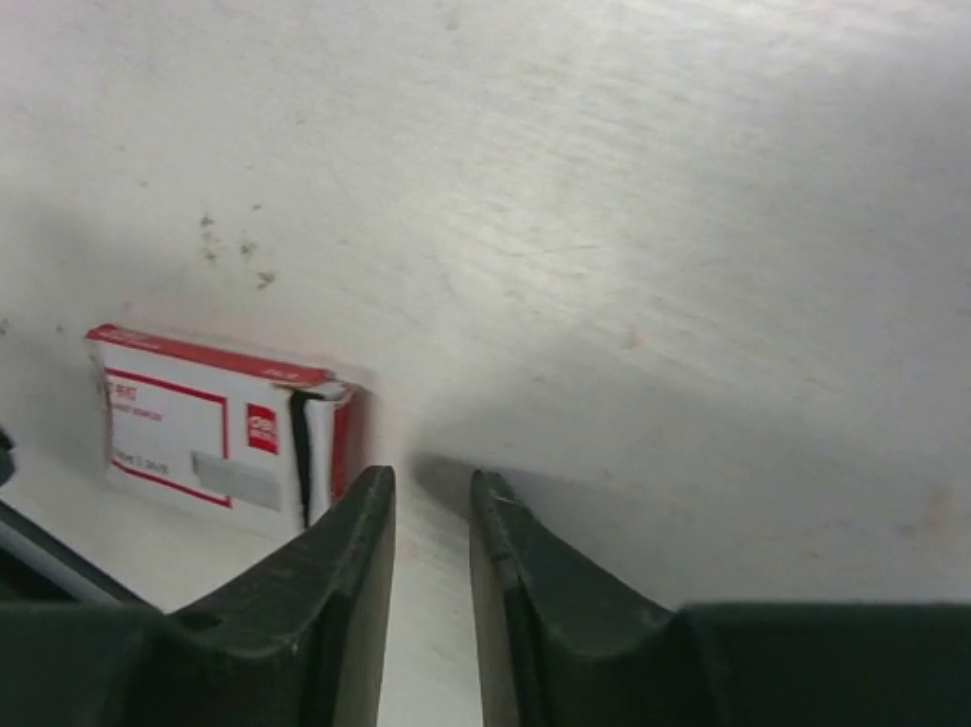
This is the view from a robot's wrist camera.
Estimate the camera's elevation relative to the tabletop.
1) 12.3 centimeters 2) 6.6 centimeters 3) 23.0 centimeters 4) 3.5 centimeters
1
